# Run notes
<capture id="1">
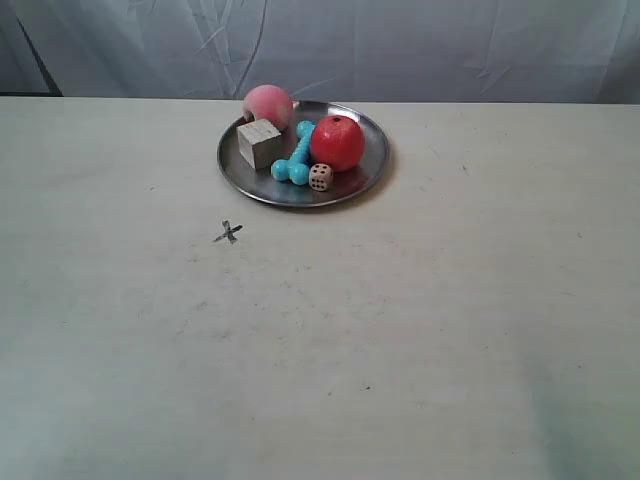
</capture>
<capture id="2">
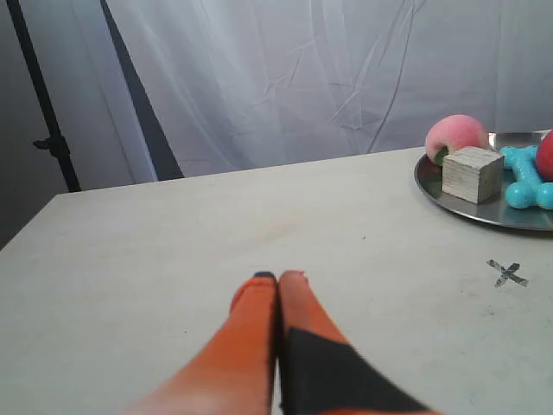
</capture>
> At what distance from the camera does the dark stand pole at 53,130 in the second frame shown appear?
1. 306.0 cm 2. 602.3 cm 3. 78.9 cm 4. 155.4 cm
3
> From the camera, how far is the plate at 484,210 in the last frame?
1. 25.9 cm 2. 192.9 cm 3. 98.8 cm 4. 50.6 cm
4
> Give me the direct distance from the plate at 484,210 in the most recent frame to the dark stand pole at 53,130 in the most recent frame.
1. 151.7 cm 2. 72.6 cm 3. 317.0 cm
2
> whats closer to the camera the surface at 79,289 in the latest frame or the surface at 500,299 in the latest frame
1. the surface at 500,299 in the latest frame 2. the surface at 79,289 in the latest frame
1
